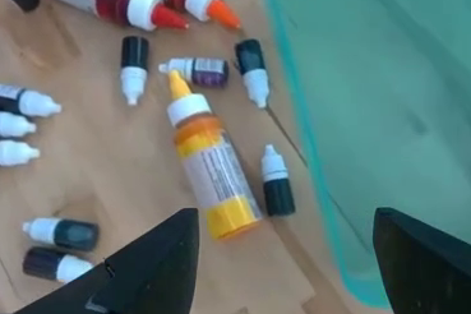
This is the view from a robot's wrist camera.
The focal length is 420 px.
<question>I want to know how far the yellow bottle is from the camera. (Unit: millimeters)</question>
<answer>259 mm.</answer>
<question>How far must the jaws travel forward to reach the level of the green container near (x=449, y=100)? (Unit: millimeters)</question>
<answer>202 mm.</answer>
<question>For alignment with the green container, is a left correction of the hand required? Reply YES or NO.</question>
<answer>NO.</answer>
<question>I need to center on the yellow bottle. Shift left or right?</question>
<answer>Left.</answer>
